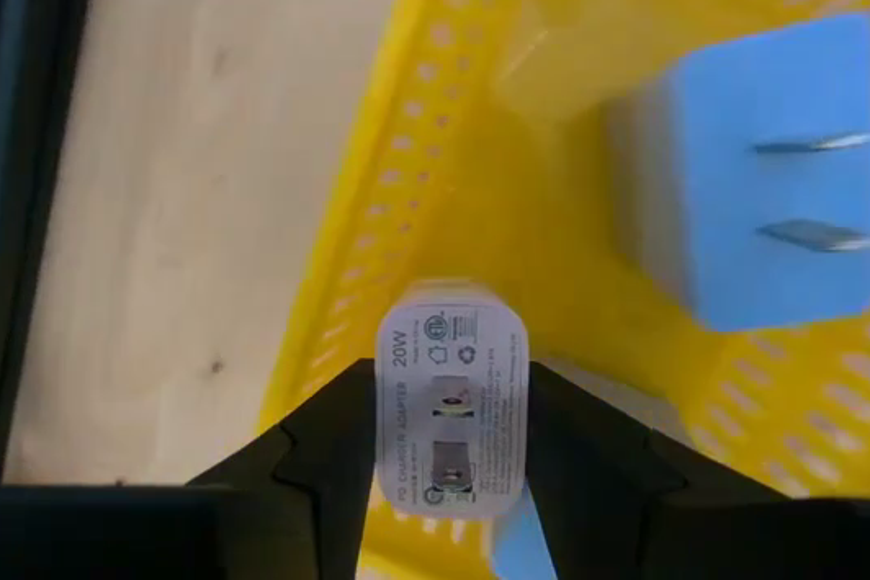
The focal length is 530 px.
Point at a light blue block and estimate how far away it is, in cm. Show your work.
Pixel: (785, 84)
Opposite edges: (751, 37), (770, 325)
Size in the image = √((770 - 751)² + (325 - 37)²) = 289 px
Real size ≈ 4.4 cm
Depth = focal length · real size / size in the image = 530 · 4.4 / 289 = 8.1 cm
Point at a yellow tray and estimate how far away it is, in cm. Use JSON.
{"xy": [473, 198], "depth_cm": 14.2}
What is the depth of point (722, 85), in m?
0.079
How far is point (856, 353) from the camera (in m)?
0.134
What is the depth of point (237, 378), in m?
0.172
